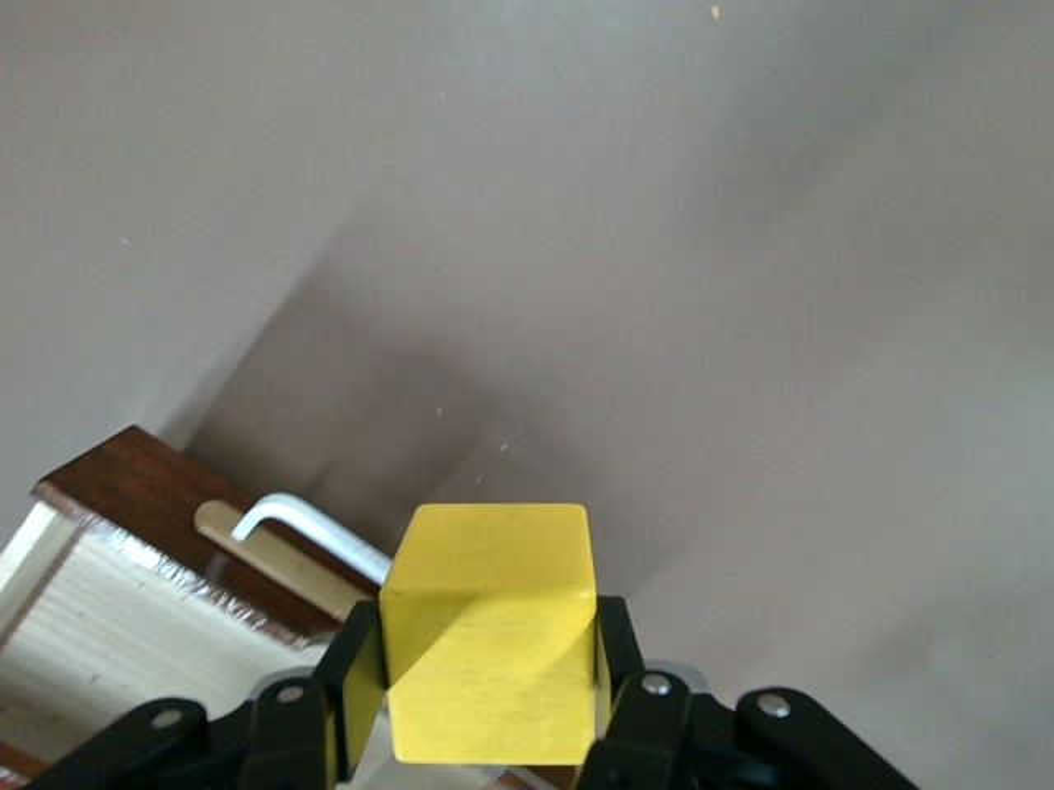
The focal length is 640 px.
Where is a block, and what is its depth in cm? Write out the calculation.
Position in the image: (489, 631)
Edges: (382, 634), (598, 634)
Size in pixels = 598 - 382 = 216 px
True size ≈ 4.9 cm
Distance from the camera = focal length * true size / size in pixels = 640 * 4.9 / 216 = 14.5 cm
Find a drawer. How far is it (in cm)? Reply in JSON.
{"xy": [99, 626], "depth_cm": 37.5}
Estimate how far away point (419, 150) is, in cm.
40.7
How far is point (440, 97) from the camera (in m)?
0.397
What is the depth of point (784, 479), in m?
0.492
